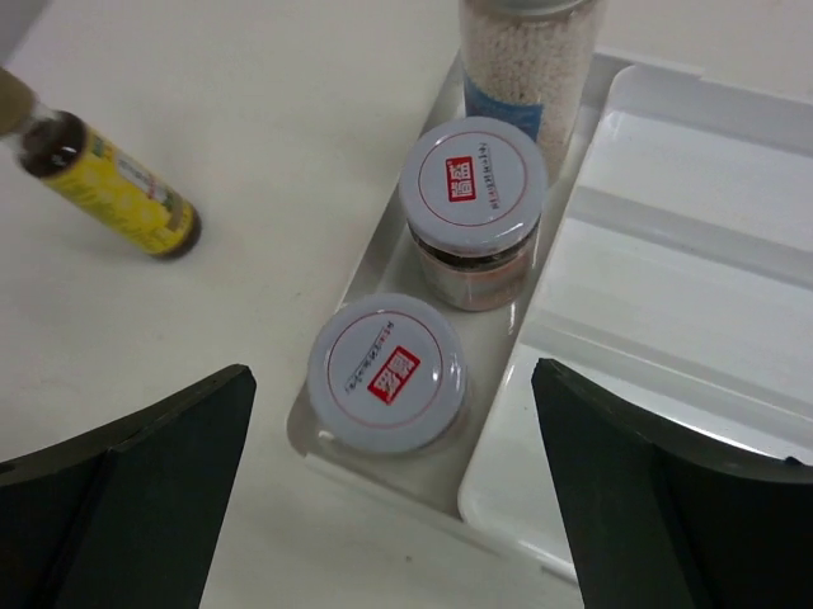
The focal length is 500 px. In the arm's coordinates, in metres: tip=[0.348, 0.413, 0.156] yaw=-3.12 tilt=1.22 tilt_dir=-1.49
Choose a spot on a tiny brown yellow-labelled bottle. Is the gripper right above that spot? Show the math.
Tiny brown yellow-labelled bottle: pixel (57, 149)
Going straight down, the gripper lands at: (411, 395)
Offset right in the picture ≈ -0.165 m
Offset up in the picture ≈ 0.120 m
Picture right, in the arm's axes = (cos(yaw), sin(yaw)) = (cos(-3.12), sin(-3.12)) = (-1.000, -0.022)
Picture up, in the arm's axes = (-sin(yaw), cos(yaw)) = (0.022, -1.000)
Move = offset right × picture right + offset up × picture up = -0.165 × (-1.000, -0.022) + 0.120 × (0.022, -1.000) = (0.168, -0.116) m
New position = tip + move = (0.348, 0.413) + (0.168, -0.116) = (0.516, 0.297) m
Distance to move = √(0.168² + (-0.116)²) = 0.204 m
Lined up (within 0.02 m)? 0.204 ≥ 0.02, so no
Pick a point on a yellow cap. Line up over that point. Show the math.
Yellow cap: pixel (13, 108)
Going straight down, the gripper lands at: (411, 395)
Offset right in the picture ≈ -0.163 m
Offset up in the picture ≈ 0.121 m
Picture right, in the arm's axes = (cos(yaw), sin(yaw)) = (cos(-3.12), sin(-3.12)) = (-1.000, -0.022)
Picture up, in the arm's axes = (-sin(yaw), cos(yaw)) = (0.022, -1.000)
Move = offset right × picture right + offset up × picture up = -0.163 × (-1.000, -0.022) + 0.121 × (0.022, -1.000) = (0.166, -0.117) m
New position = tip + move = (0.348, 0.413) + (0.166, -0.117) = (0.514, 0.296) m
Distance to move = √(0.166² + (-0.117)²) = 0.203 m
Lined up already (within 0.02 m)? 0.203 ≥ 0.02, so no
